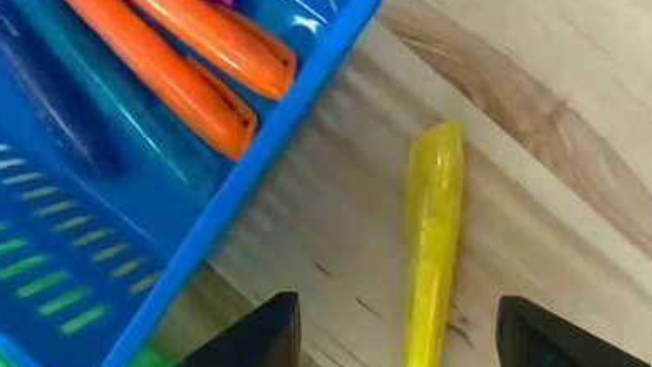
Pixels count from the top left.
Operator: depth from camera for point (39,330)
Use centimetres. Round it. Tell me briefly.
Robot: The z-distance from the camera to point (39,330) is 13 cm.
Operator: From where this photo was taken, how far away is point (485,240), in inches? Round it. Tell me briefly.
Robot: Point (485,240) lies at roughly 6 in from the camera.
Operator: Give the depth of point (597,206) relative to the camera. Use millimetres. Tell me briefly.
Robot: Point (597,206) has a depth from the camera of 142 mm.
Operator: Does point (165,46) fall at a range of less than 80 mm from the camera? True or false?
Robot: False.
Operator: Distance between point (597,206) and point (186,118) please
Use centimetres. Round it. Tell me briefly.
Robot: Point (597,206) and point (186,118) sit about 12 cm from each other.
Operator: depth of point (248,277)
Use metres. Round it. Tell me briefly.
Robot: Point (248,277) appears at a camera distance of 0.17 m.
